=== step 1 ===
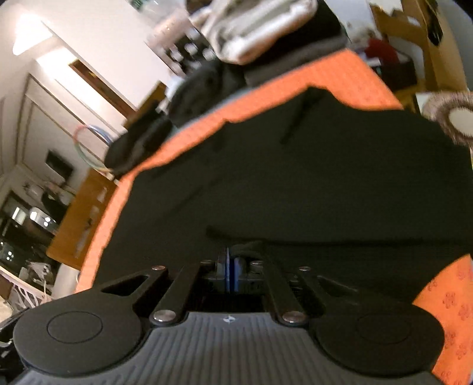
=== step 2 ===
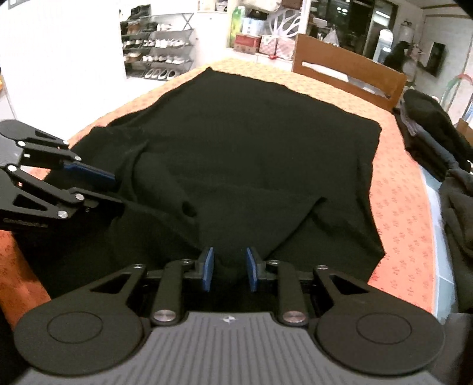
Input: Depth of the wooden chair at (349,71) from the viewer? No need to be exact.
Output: Roughly 59 cm.
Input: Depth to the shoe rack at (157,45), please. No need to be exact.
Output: Roughly 205 cm.
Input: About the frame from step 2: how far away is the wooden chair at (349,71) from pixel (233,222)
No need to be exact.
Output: Roughly 73 cm.
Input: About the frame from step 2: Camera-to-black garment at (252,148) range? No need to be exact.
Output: Roughly 30 cm.
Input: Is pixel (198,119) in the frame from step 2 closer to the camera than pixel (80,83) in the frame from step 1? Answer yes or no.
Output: Yes.
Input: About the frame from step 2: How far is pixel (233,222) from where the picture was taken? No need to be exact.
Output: Roughly 21 cm.
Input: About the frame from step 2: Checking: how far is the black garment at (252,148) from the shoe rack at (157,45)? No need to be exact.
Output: Roughly 265 cm.
